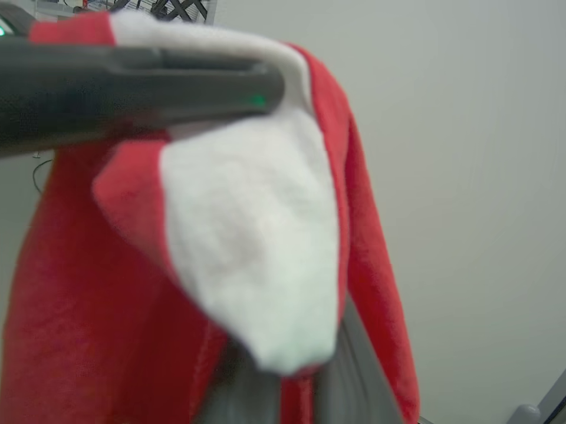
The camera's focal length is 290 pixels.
Checking: how far is the spot at (503, 41) from the spot at (464, 220)? (in cm) Digits only.
Answer:
31.2
the depth at the spot at (413, 188)? (in cm) Digits only.
Answer:
55.8
Camera-to-spot at (501, 139) range? (in cm) Digits only.
Answer:
46.8
How far is the spot at (496, 338) from the spot at (539, 132)? (in cm) Digits only.
Answer:
39.1
Could you check which is nearer to the camera, the spot at (503, 41) or the spot at (496, 338)?
Answer:
spot at (503, 41)
